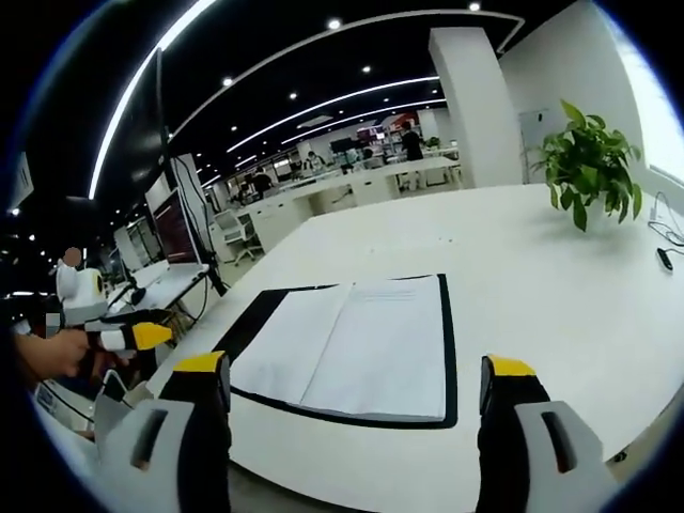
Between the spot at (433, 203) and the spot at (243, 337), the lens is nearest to the spot at (243, 337).
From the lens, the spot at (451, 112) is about 91.2 in away.
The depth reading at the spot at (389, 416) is 8.5 in.
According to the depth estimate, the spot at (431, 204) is 35.7 in from the camera.
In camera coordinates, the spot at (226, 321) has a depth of 20.5 in.
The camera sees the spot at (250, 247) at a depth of 128.8 in.
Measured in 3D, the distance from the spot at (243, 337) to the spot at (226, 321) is 4.8 in.
